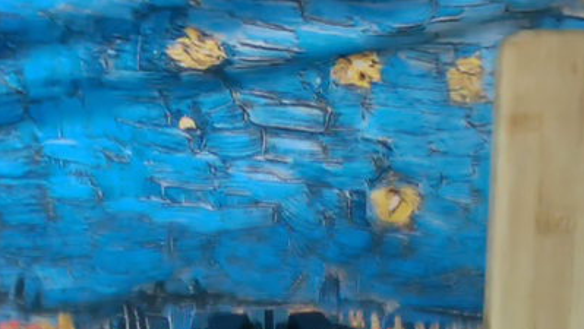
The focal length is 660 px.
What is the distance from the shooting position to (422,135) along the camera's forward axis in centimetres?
33.0

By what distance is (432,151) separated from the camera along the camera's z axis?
33.2 centimetres

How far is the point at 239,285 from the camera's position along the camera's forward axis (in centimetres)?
34.4

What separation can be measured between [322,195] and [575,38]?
14.1 cm

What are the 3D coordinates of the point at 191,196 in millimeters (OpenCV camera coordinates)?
(-51, 16, 331)

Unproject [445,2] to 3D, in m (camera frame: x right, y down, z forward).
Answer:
(0.074, -0.078, 0.317)

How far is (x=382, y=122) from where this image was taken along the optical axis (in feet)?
1.08

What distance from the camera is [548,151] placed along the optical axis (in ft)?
1.05

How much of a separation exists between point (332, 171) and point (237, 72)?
0.07m

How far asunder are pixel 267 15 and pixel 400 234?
0.424 ft

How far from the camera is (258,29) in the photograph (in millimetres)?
316

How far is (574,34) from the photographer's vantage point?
0.31 metres

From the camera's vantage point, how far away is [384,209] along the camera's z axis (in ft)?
1.10

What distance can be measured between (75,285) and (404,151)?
18.1 cm

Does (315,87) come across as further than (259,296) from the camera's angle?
No

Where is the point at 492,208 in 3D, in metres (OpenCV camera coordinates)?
(0.099, 0.022, 0.329)

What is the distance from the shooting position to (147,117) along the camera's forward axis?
1.060 feet

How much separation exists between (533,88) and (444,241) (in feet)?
0.29

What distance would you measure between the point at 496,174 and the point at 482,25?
7.3cm
